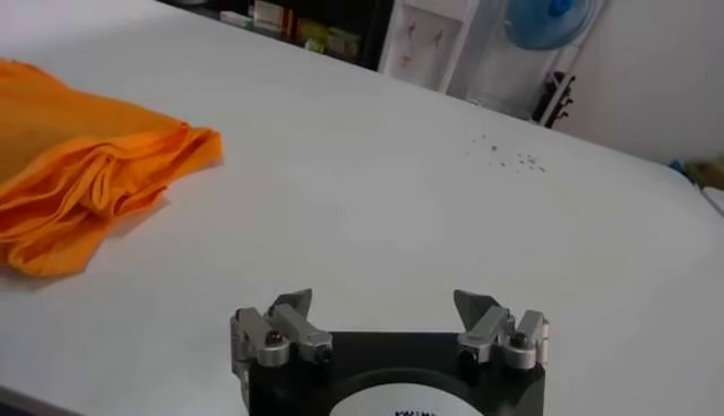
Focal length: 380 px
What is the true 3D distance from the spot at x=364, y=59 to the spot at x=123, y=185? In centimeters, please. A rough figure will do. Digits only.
160
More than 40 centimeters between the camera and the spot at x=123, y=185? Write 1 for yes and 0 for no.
0
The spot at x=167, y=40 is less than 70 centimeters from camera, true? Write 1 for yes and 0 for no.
1
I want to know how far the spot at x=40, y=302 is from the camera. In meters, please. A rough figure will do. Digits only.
0.22
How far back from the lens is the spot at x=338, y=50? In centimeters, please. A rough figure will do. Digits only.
173
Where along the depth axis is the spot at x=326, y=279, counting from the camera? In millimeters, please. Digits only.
280
